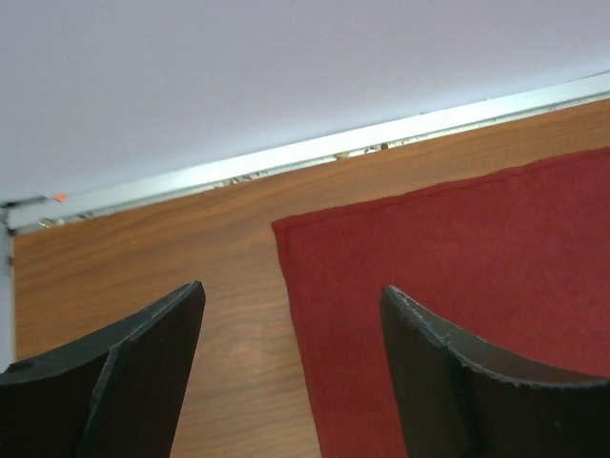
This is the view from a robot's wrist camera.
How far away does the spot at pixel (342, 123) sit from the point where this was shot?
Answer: 36.5 centimetres
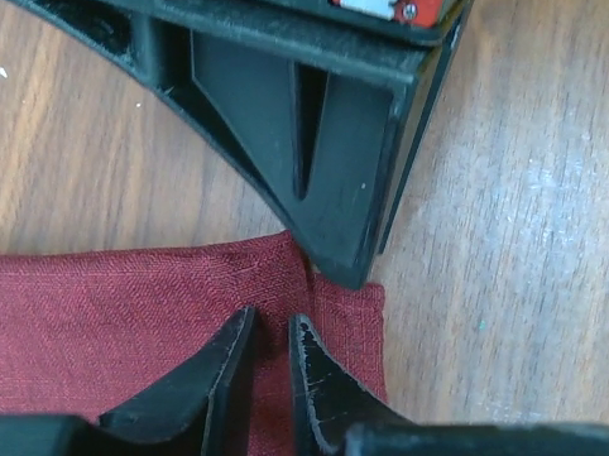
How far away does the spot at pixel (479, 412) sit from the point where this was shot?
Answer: 16.2 centimetres
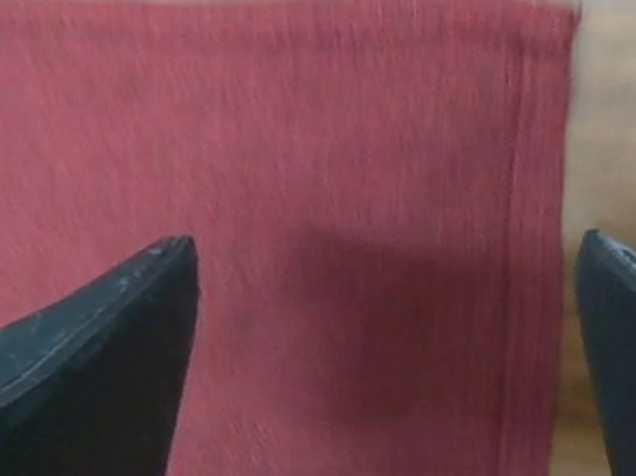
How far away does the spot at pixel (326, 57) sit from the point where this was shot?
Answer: 17.3 centimetres
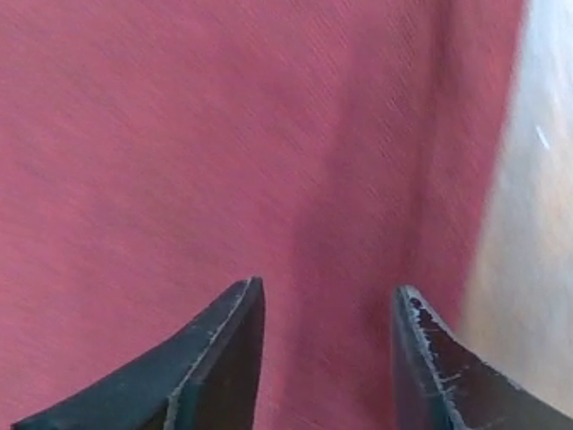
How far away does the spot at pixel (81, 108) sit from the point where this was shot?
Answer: 19.6 centimetres
